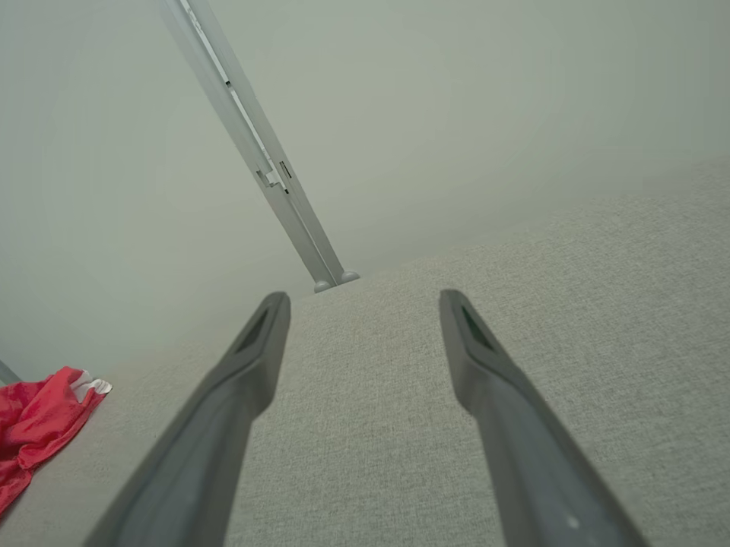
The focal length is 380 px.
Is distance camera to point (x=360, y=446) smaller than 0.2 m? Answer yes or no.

no

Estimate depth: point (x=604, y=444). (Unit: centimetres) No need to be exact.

20 cm

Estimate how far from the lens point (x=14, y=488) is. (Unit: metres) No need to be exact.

0.37 m

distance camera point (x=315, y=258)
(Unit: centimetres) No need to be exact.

81 cm

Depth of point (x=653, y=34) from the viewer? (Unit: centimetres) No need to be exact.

57 cm

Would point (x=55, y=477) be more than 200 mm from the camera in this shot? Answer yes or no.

yes

